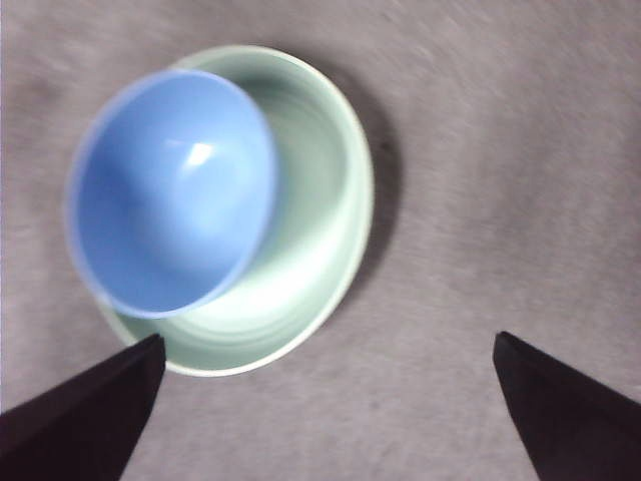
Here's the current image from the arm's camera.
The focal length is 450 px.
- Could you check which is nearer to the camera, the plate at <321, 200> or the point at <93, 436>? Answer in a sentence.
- Looking at the plate at <321, 200> and the point at <93, 436>, the camera sits closer to the point at <93, 436>.
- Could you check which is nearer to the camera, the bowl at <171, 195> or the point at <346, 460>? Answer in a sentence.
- Between the bowl at <171, 195> and the point at <346, 460>, the lens is nearest to the point at <346, 460>.
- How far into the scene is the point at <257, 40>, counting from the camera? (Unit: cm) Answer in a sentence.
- Relative to the camera, the point at <257, 40> sits at a depth of 31.2cm.
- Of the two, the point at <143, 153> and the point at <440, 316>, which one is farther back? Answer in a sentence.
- Out of the point at <143, 153> and the point at <440, 316>, the one further from the camera is the point at <143, 153>.
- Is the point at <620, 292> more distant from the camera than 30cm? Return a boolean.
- False
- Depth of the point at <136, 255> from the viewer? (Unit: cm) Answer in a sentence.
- The point at <136, 255> is at a depth of 29.0cm.
